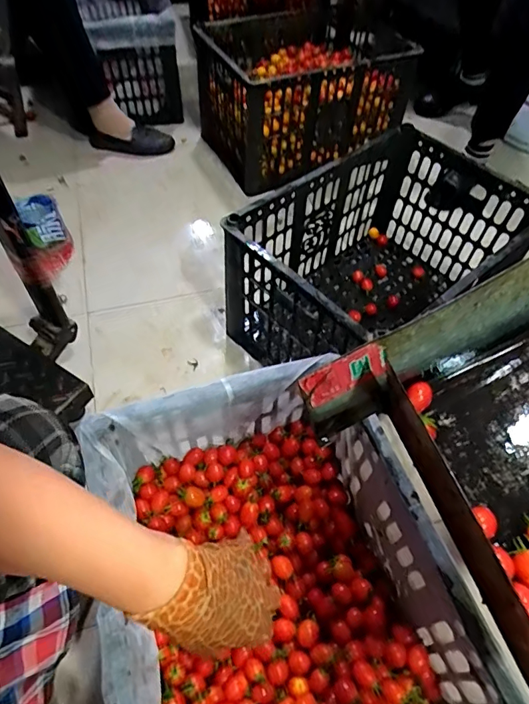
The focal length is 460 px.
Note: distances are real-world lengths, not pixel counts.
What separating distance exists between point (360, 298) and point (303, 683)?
719mm

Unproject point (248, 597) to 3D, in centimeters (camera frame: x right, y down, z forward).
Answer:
(-1.1, 17.9, 33.4)

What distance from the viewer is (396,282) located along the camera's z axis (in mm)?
1034

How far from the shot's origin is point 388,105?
119.9 cm

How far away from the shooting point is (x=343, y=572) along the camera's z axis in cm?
58.7

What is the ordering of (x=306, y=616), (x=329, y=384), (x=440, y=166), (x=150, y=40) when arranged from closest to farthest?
(x=329, y=384) < (x=306, y=616) < (x=440, y=166) < (x=150, y=40)

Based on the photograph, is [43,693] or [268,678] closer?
[43,693]

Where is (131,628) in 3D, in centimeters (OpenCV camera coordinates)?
(-12.6, 26.3, 43.4)

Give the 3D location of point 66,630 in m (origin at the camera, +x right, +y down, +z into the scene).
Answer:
(-0.176, 0.249, 0.407)

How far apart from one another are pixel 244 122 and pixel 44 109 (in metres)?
0.625

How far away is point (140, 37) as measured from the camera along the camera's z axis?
3.653 ft

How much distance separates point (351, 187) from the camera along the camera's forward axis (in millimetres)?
917

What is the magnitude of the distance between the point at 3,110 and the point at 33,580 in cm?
143.8

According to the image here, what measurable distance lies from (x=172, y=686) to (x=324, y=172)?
2.565ft

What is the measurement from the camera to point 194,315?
1.004m

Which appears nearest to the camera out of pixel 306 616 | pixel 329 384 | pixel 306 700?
pixel 329 384

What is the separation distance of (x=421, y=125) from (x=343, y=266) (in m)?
0.767

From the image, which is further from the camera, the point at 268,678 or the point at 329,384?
the point at 268,678

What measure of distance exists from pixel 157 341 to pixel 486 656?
78.2 centimetres

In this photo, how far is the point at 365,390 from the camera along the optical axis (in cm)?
41.5

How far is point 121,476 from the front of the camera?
513mm

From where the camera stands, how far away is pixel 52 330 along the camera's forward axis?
83.0cm

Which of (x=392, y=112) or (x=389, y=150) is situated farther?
(x=392, y=112)
